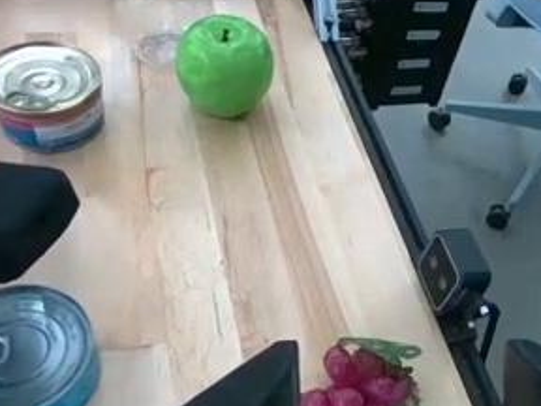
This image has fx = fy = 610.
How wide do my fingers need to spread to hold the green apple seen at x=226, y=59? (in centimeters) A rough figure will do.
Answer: About 8 cm.
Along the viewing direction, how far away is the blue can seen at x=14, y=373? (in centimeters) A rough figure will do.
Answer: About 33 cm.
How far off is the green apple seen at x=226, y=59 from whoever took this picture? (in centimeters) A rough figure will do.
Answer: About 48 cm.
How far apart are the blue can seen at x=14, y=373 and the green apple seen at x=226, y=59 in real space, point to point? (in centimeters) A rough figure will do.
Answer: About 28 cm.
